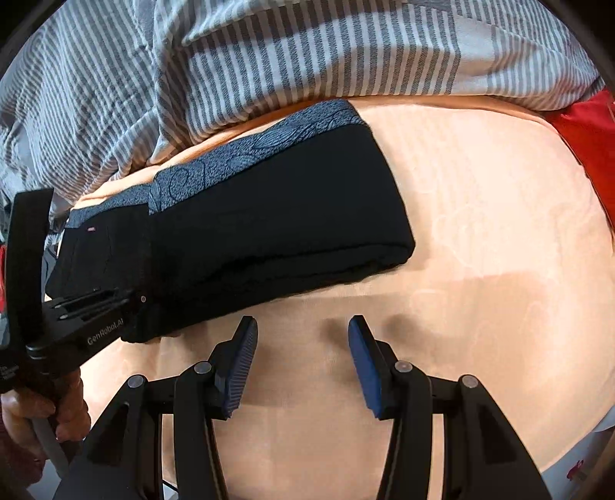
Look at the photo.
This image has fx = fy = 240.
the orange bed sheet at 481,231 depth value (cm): 15.1
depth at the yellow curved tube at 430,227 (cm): No yellow curved tube in this image.
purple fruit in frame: False.
